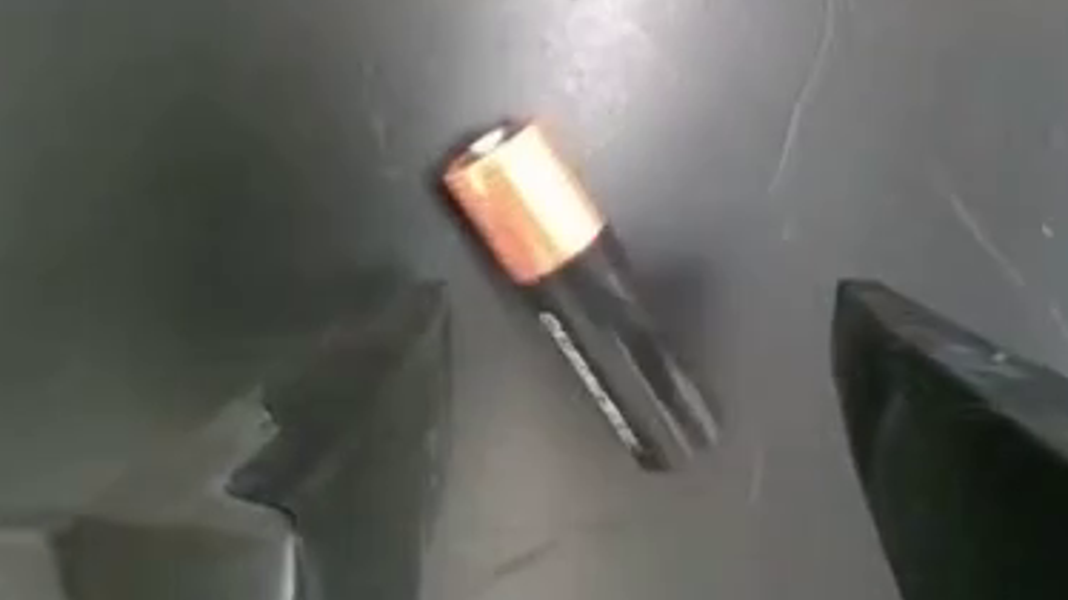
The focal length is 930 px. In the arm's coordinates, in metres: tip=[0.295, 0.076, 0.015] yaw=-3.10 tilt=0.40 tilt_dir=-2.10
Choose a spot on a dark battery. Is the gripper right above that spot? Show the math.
Dark battery: pixel (512, 184)
Where the gripper would land: (604, 300)
Gap right in the image ≈ -0.012 m
Gap up in the image ≈ 0.017 m
Image right, in the arm's axes = (cos(yaw), sin(yaw)) = (cos(-3.10), sin(-3.10)) = (-0.999, -0.042)
Image up, in the arm's axes = (-sin(yaw), cos(yaw)) = (0.042, -0.999)
Move = gap right × image right + gap up × image up = -0.012 × (-0.999, -0.042) + 0.017 × (0.042, -0.999) = (0.013, -0.016) m
New position = tip + move = (0.295, 0.076) + (0.013, -0.016) = (0.308, 0.060) m
Distance to move = √(0.013² + (-0.016)²) = 0.021 m
Lined up (within 0.02 m)? 0.021 ≥ 0.02, so no
